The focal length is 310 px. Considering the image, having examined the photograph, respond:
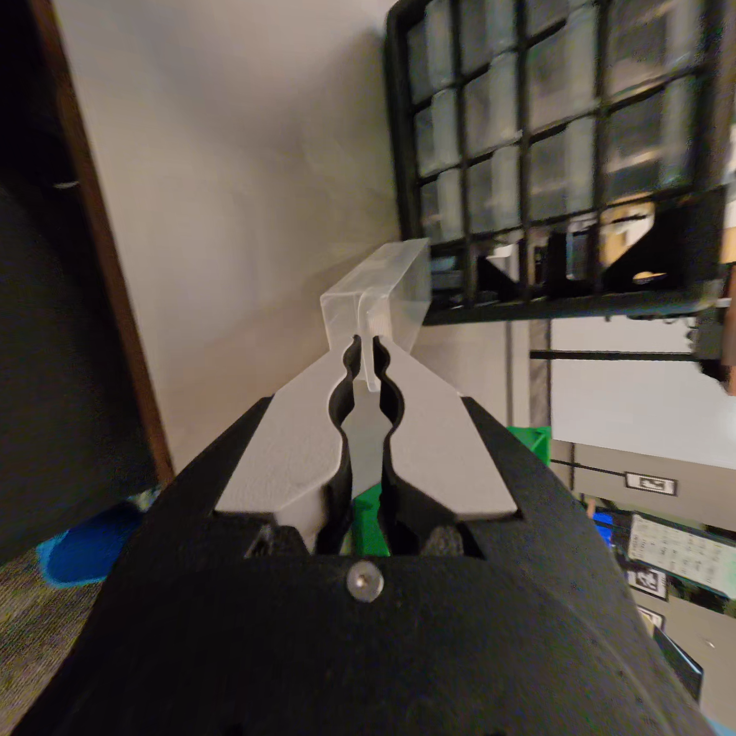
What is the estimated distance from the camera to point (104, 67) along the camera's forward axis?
5.12 inches

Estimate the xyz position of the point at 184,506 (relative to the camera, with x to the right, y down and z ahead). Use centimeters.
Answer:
(-3.8, 2.9, 6.4)

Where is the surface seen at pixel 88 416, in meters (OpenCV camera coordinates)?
(-0.141, 0.025, 0.156)

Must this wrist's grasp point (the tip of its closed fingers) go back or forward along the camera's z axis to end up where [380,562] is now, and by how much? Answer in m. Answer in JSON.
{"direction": "back", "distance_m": 0.100}

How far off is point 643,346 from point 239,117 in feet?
15.37

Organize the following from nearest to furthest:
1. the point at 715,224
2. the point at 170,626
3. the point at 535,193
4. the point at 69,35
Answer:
the point at 170,626 < the point at 69,35 < the point at 715,224 < the point at 535,193

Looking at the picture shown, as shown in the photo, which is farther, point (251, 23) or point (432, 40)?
point (432, 40)

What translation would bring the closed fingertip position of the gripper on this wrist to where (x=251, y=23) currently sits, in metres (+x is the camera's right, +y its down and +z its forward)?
(-0.068, -0.185, 0.027)

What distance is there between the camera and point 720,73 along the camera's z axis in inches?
6.39

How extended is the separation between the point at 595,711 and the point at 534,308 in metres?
0.25

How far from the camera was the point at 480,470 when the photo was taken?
0.07m

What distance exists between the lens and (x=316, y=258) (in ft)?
0.73

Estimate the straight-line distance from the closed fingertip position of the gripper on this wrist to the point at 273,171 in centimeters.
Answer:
13.1

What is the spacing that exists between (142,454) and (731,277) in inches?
79.24

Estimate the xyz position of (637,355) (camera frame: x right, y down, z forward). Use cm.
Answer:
(150.6, -7.0, 172.5)

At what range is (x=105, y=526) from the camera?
531 mm

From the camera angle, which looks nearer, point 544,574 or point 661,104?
point 544,574

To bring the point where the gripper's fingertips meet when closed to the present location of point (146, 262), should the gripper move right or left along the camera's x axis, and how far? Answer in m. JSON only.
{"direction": "left", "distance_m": 0.104}

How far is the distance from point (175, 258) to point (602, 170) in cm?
26.8

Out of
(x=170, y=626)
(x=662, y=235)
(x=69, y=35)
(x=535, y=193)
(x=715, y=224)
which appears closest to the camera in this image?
(x=170, y=626)

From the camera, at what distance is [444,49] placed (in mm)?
243

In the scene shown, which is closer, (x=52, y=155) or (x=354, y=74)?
(x=52, y=155)

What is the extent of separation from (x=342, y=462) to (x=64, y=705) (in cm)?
5.2

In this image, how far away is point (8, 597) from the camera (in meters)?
0.56

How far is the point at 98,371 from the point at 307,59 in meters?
0.24

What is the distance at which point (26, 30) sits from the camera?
118mm

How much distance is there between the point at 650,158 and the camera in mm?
190
